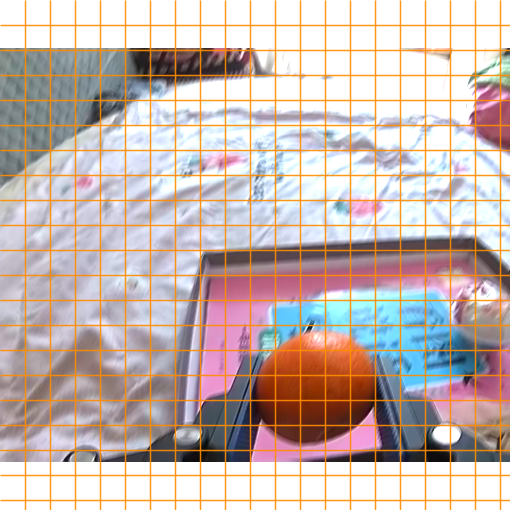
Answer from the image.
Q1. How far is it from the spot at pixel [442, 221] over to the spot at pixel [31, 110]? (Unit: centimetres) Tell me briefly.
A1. Somewhere around 101.5 cm.

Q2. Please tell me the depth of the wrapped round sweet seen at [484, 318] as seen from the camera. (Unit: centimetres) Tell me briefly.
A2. It's 22.8 cm away.

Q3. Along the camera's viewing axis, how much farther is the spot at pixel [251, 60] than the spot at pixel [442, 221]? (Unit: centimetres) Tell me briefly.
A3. By about 169.4 cm.

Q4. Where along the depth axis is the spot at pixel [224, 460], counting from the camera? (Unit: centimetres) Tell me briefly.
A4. Depth: 7.2 cm.

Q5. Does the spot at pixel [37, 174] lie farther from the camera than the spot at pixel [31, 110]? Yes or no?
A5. no

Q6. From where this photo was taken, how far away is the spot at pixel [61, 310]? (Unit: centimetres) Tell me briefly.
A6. The depth is 32.4 cm.

